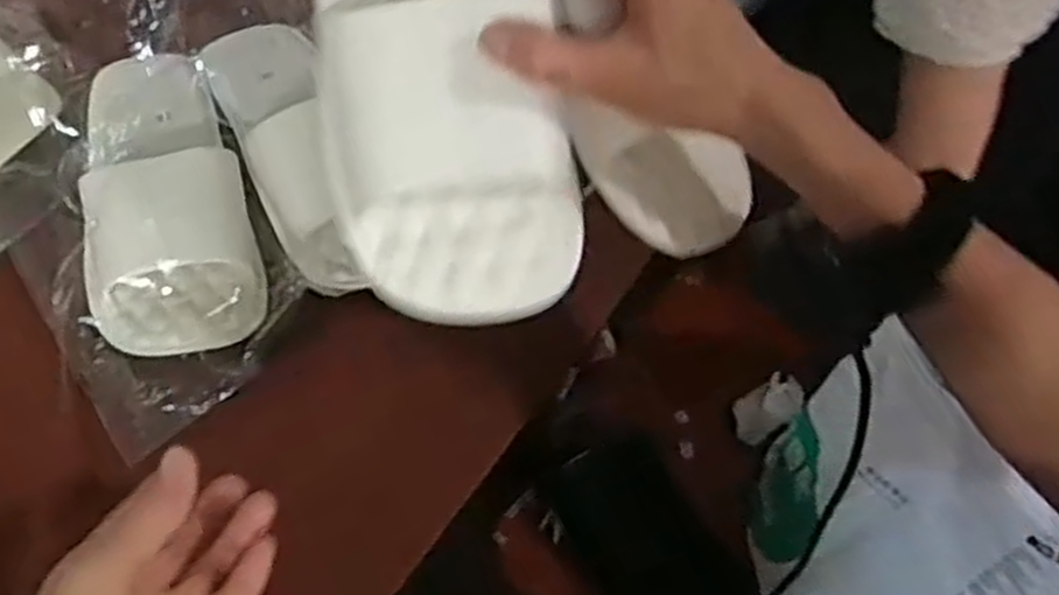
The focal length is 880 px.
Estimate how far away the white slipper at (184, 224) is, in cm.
52.6
